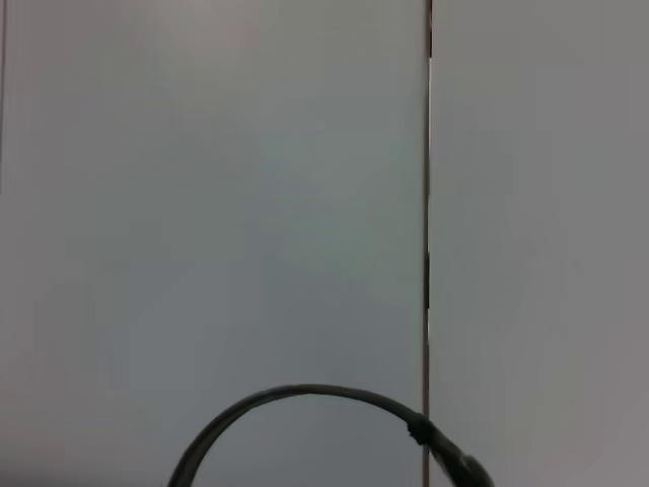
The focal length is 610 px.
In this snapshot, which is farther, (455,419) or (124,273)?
(124,273)

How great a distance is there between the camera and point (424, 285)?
1.510 ft

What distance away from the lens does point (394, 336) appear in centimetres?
46.5

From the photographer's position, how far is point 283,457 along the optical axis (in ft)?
1.599

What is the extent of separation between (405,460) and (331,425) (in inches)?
2.41

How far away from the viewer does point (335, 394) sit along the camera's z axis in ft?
1.565

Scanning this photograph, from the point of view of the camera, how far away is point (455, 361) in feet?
1.484

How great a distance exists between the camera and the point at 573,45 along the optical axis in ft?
1.427

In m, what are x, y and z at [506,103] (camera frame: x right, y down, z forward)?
(0.126, -0.102, 0.446)

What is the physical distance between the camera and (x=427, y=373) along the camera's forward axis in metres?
0.458

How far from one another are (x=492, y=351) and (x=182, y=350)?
24.9cm

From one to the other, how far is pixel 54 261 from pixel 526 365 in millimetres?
404

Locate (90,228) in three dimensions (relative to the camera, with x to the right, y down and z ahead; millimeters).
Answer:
(-209, -14, 537)

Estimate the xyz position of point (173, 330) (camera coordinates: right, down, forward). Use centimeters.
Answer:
(-13.1, 7.1, 51.4)

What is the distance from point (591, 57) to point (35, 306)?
0.494 m

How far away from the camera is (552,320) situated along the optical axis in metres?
0.435

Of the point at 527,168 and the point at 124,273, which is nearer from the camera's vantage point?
the point at 527,168

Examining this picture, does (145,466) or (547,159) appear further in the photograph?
(145,466)

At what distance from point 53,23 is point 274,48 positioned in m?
0.208

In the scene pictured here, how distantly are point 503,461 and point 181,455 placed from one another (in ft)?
0.840

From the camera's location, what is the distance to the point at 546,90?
439 mm
